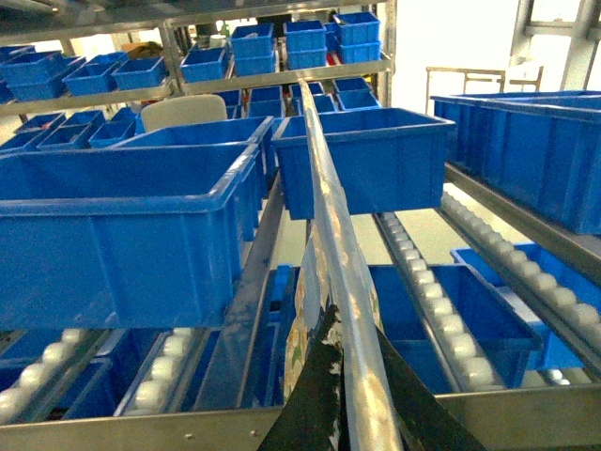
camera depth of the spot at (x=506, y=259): 23.4 in
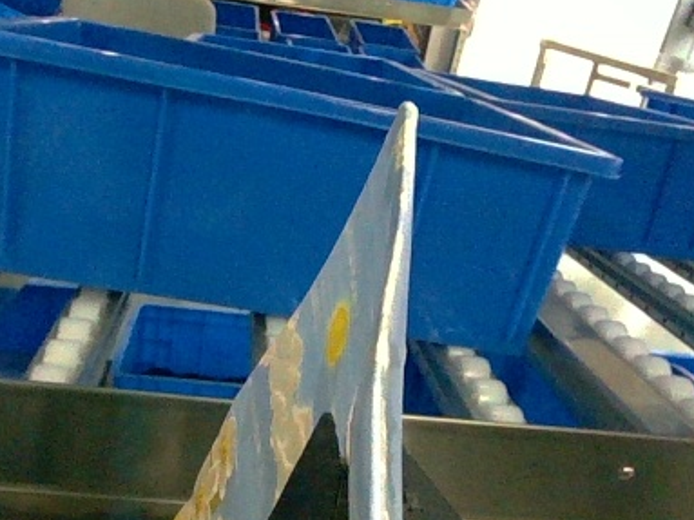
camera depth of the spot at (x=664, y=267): 40.0 in
